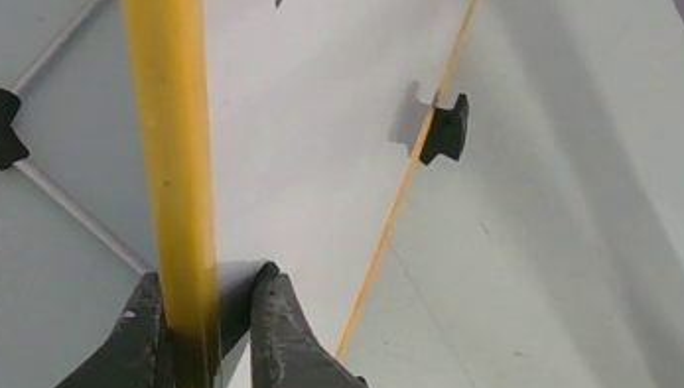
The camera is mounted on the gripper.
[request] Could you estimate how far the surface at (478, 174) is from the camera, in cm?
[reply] 44.3 cm
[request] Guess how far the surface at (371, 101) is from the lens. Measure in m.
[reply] 0.194 m
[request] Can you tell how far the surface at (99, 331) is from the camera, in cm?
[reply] 26.7 cm
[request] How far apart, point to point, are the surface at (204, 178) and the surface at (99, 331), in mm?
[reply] 186 mm
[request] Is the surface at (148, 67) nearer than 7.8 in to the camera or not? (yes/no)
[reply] Yes
